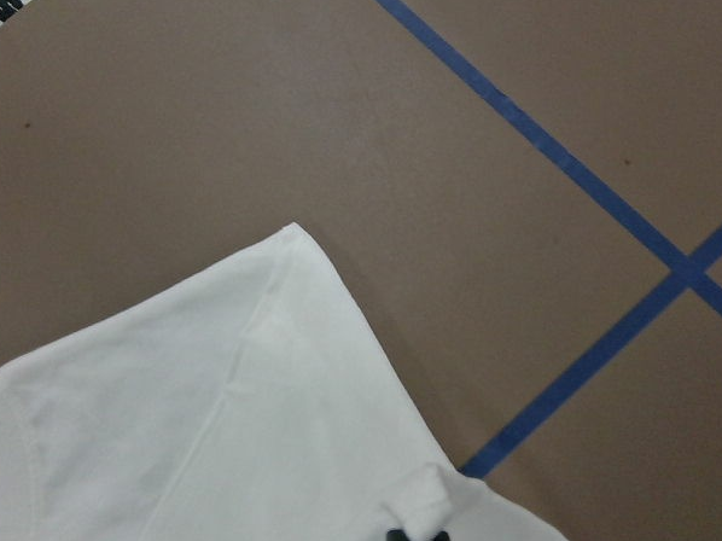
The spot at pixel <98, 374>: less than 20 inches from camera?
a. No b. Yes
b
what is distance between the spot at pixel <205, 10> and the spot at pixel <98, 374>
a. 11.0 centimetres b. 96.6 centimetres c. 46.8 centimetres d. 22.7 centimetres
d
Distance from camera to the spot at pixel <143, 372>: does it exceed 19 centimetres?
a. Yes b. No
a
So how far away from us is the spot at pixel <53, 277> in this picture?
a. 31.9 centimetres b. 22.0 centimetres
a
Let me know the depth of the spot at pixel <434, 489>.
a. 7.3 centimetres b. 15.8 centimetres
b
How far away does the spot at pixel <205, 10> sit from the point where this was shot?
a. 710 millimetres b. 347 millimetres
b
